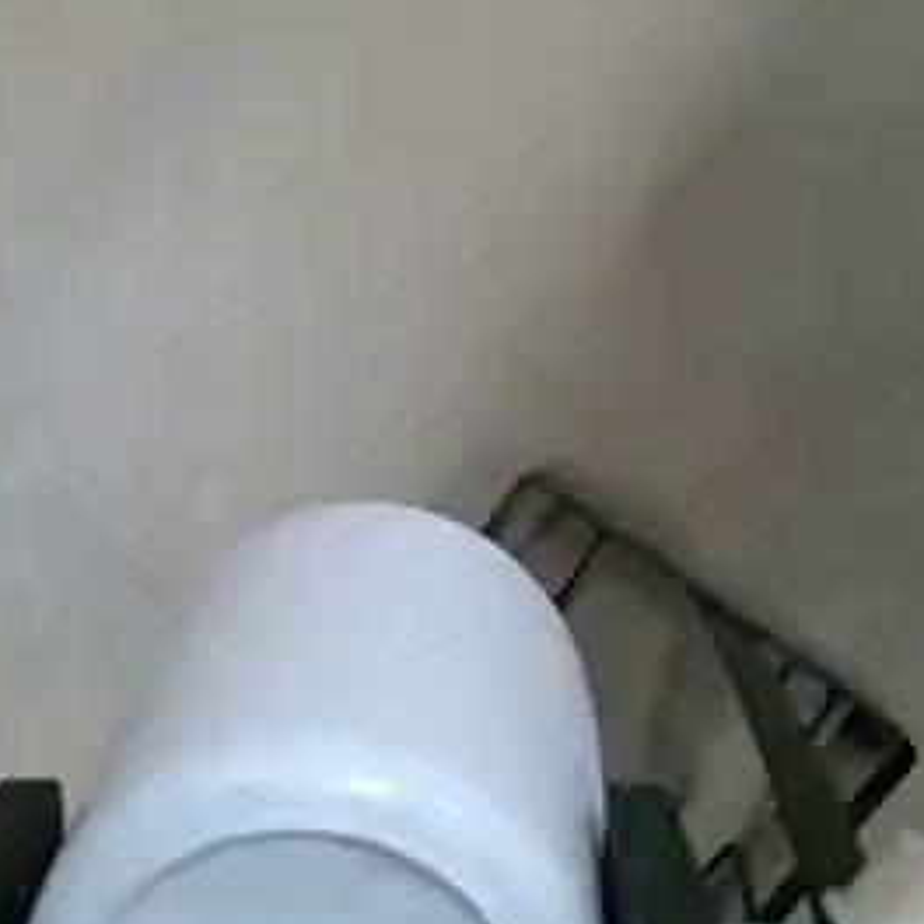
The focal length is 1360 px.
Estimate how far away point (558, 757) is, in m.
0.15
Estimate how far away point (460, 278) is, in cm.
37.4
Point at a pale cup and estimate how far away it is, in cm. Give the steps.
Position in the image: (316, 890)
Opposite edges: (57, 862), (596, 862)
Apparent size = 596 - 57 = 539 px
True size: about 5.2 cm
Depth = focal length * true size / apparent size = 1360 * 5.2 / 539 = 13.1 cm
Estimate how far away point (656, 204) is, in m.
0.37
